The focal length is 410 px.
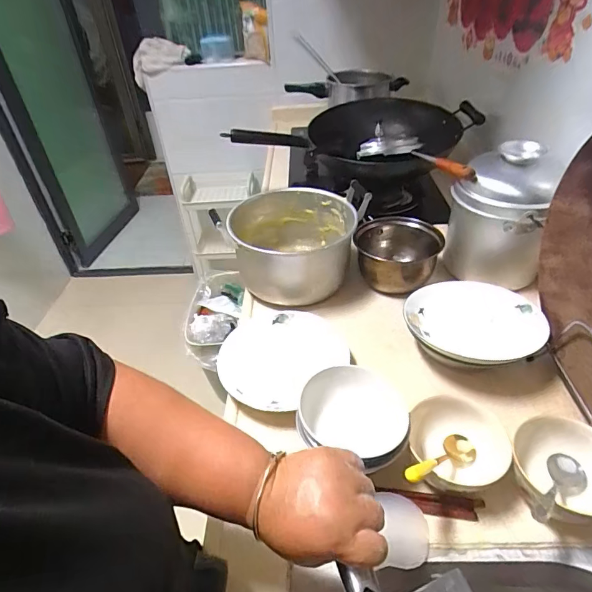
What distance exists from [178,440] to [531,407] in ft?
1.62

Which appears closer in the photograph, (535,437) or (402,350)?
(535,437)

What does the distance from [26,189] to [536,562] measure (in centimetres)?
250.4

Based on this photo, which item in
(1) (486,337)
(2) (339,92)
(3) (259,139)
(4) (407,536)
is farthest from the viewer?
(2) (339,92)

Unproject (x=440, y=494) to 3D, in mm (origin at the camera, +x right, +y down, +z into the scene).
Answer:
(167, 230, 475)

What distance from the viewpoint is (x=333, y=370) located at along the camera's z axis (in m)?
0.53

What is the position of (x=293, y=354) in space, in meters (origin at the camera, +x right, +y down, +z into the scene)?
(-0.004, 0.095, 0.664)

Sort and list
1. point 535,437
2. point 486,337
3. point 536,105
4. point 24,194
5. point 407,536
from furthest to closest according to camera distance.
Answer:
point 24,194
point 536,105
point 486,337
point 535,437
point 407,536

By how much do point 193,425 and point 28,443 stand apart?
146 mm

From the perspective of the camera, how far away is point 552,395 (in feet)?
1.94

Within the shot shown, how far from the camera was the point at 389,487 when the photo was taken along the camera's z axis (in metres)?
0.48

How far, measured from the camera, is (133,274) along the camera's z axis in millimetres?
2686

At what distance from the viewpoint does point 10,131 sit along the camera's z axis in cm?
192.1

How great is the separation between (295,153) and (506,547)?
998mm

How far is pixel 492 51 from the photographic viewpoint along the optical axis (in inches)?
42.95

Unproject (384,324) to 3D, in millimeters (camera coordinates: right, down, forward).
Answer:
(157, 50, 726)

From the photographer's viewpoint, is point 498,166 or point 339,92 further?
point 339,92

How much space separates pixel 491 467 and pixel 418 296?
0.28 metres

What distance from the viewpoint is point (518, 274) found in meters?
0.76

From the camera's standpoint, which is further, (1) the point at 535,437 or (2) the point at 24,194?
(2) the point at 24,194

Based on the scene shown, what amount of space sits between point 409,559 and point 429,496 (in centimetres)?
7.2

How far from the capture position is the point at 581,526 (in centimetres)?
45.1

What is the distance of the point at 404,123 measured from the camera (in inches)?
40.96
